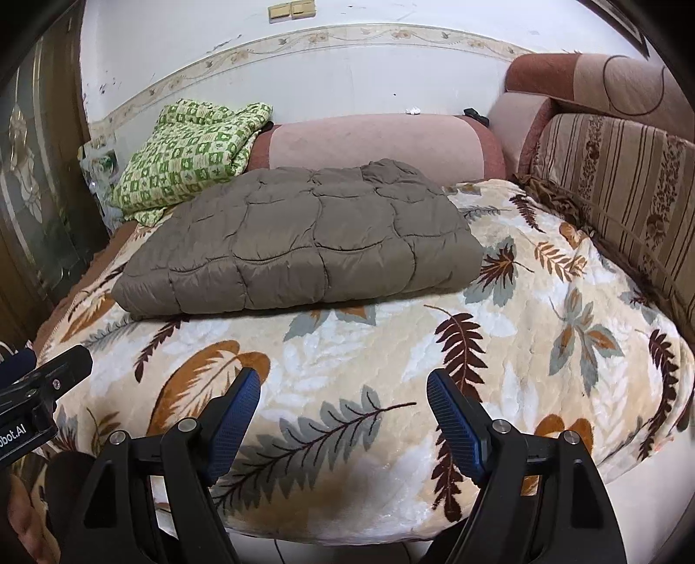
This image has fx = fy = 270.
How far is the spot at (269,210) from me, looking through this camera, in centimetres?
31.7 centimetres

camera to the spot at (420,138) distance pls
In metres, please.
0.639 metres

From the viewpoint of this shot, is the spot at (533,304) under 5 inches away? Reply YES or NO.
NO

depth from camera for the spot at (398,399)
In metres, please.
0.228 metres

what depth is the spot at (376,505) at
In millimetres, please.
164 millimetres

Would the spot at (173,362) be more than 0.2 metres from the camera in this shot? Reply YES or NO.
YES

